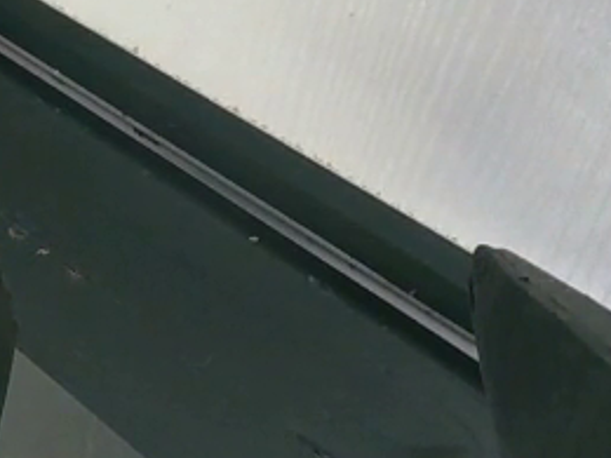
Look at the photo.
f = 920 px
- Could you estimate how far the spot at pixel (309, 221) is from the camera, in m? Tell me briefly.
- The distance between the lens and the spot at pixel (309, 221) is 0.296 meters.
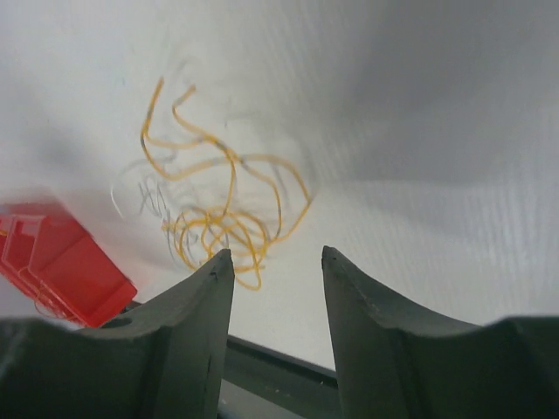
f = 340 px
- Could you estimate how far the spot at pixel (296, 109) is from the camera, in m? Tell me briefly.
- The distance between the lens and the spot at pixel (296, 109) is 0.159 meters.
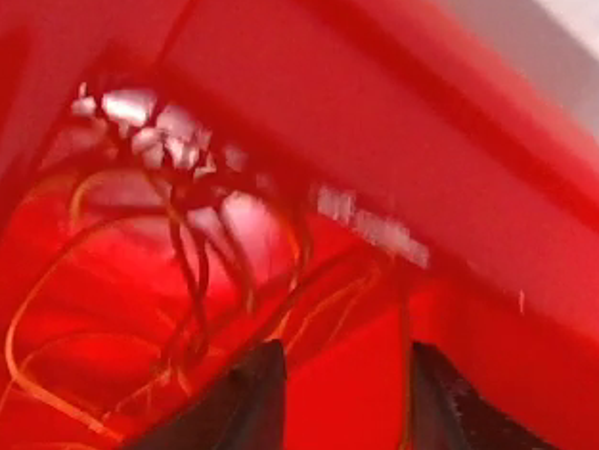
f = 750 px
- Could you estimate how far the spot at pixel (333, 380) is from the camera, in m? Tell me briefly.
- The distance between the lens and the spot at pixel (333, 380) is 0.171 meters.
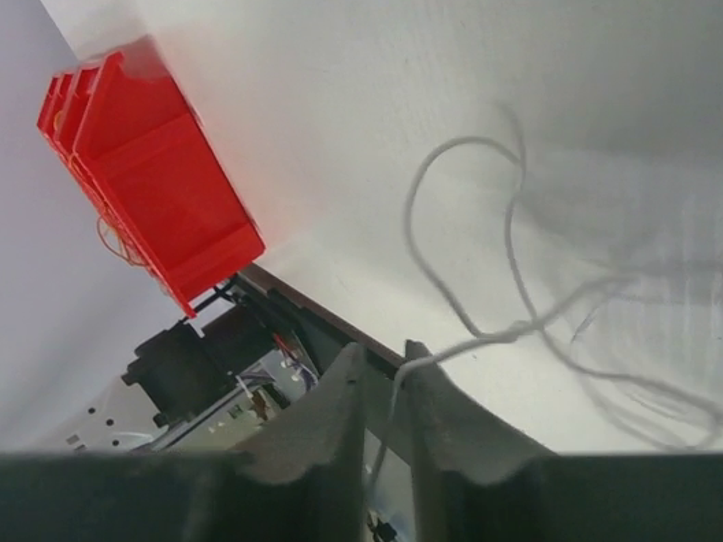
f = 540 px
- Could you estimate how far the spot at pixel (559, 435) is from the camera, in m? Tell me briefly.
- The distance between the lens and the spot at pixel (559, 435) is 0.217 meters.
